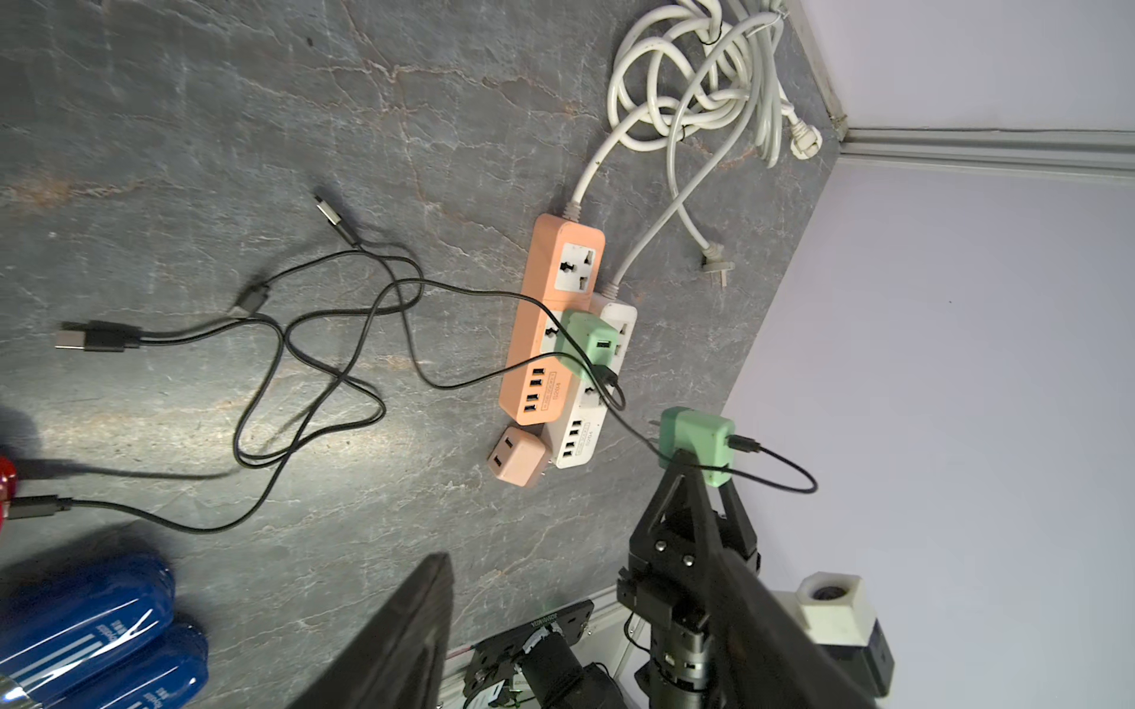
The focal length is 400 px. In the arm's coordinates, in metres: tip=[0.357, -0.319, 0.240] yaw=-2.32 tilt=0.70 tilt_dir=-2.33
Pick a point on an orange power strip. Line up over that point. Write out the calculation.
Orange power strip: pixel (565, 252)
Spot straight below the gripper: (340, 305)
Gap right in the image ≈ 0.148 m
Gap up in the image ≈ 0.013 m
Image right, in the arm's axes = (cos(yaw), sin(yaw)) = (cos(-2.32), sin(-2.32)) = (-0.681, -0.732)
Image up, in the arm's axes = (-sin(yaw), cos(yaw)) = (0.732, -0.681)
Move = gap right * image right + gap up * image up = 0.148 * (-0.681, -0.732) + 0.013 * (0.732, -0.681) = (-0.091, -0.117) m
New position = tip + move = (0.357, -0.319) + (-0.091, -0.117) = (0.266, -0.436) m
Length of the move = sqrt((-0.091)^2 + (-0.117)^2) = 0.148 m
Already lined up (within 0.02 m)? 0.148 >= 0.02, so no
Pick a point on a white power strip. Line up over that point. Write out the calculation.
White power strip: pixel (569, 434)
Spot straight below the gripper: (340, 305)
Gap right in the image ≈ 0.153 m
Gap up in the image ≈ -0.150 m
Image right, in the arm's axes = (cos(yaw), sin(yaw)) = (cos(-2.32), sin(-2.32)) = (-0.681, -0.732)
Image up, in the arm's axes = (-sin(yaw), cos(yaw)) = (0.732, -0.681)
Move = gap right * image right + gap up * image up = 0.153 * (-0.681, -0.732) + (-0.150) * (0.732, -0.681) = (-0.214, -0.010) m
New position = tip + move = (0.357, -0.319) + (-0.214, -0.010) = (0.143, -0.329) m
Length of the move = sqrt((-0.214)^2 + (-0.010)^2) = 0.214 m
Already lined up (within 0.02 m)? 0.214 >= 0.02, so no
